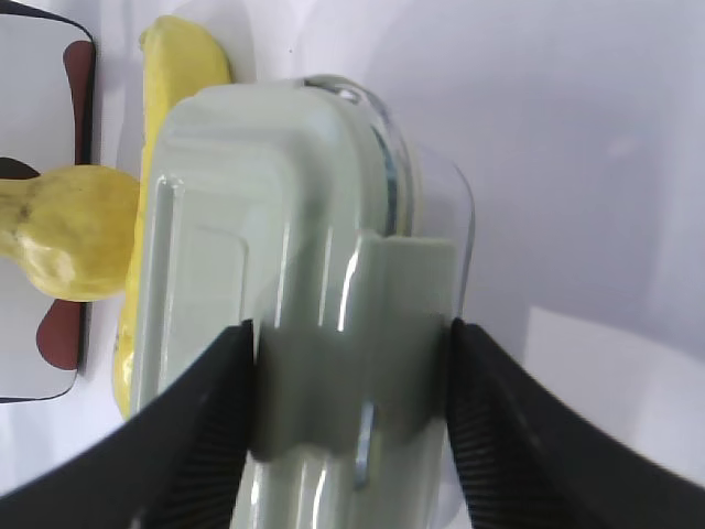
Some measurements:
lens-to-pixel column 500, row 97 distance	155 millimetres
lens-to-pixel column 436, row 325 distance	117 millimetres
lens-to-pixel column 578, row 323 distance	139 millimetres
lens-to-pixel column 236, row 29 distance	246 millimetres
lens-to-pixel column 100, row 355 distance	356 millimetres
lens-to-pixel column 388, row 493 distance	112 millimetres
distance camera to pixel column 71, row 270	257 millimetres
